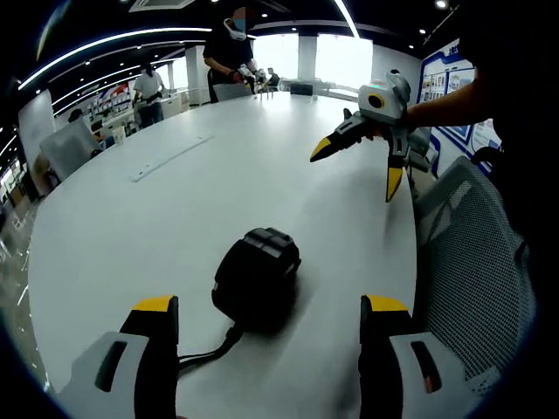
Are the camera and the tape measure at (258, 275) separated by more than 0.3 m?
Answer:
no
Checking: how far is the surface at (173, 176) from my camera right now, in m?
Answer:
0.364
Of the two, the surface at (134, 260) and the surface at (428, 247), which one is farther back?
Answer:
surface at (428, 247)
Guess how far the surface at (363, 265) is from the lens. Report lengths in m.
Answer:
0.216
